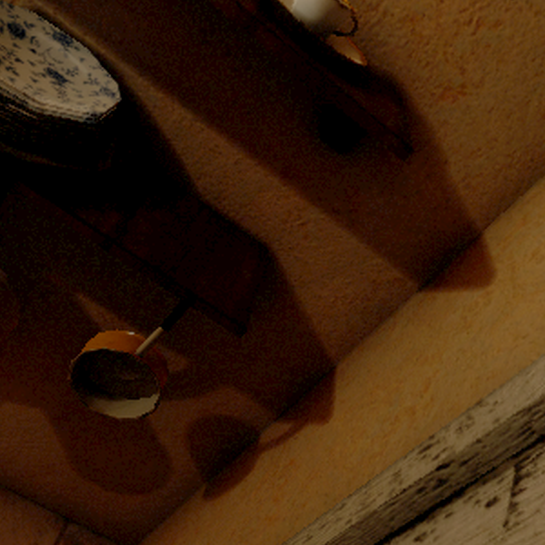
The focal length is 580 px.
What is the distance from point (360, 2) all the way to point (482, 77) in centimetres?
24

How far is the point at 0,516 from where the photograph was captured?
5.44ft

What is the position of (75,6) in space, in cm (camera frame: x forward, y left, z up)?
(101, 33, 45)

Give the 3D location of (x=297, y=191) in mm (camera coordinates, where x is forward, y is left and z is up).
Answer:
(1125, -50, 154)

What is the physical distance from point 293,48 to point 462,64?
38cm

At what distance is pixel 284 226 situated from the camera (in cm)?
117

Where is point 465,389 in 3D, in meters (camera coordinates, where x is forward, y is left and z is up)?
(0.86, -0.29, -0.18)

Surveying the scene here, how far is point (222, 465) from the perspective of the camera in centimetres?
156

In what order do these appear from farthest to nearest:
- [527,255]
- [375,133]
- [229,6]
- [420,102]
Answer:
[420,102], [527,255], [375,133], [229,6]

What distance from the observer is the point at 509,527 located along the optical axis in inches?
25.2

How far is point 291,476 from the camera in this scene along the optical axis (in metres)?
1.18

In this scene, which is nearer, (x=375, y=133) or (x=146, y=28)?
(x=375, y=133)

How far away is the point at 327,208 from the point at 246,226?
17 centimetres

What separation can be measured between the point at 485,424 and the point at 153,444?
1.05 meters

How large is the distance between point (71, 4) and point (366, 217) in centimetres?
64

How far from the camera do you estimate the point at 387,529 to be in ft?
2.64

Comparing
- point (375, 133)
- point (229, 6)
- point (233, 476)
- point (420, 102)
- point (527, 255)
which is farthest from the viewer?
point (233, 476)

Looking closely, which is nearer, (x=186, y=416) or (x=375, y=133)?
(x=375, y=133)

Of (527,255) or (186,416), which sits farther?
(186,416)

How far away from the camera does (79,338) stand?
139cm

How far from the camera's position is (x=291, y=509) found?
3.60 feet

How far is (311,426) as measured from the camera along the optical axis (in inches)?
48.9

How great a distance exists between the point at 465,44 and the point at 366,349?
24.4 inches
